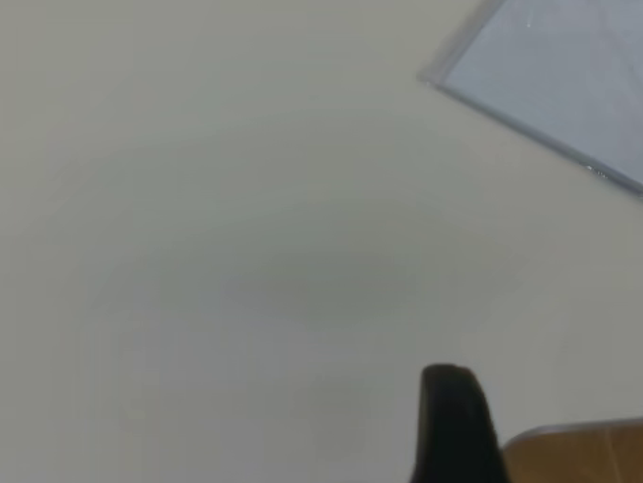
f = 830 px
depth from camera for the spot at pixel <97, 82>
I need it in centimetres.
56.5 cm
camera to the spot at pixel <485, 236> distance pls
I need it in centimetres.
50.9 cm
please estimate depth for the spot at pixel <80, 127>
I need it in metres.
0.550 m
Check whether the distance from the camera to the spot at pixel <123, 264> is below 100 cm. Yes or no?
yes
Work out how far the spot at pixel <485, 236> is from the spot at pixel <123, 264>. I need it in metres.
0.222 m
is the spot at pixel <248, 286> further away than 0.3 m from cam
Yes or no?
yes
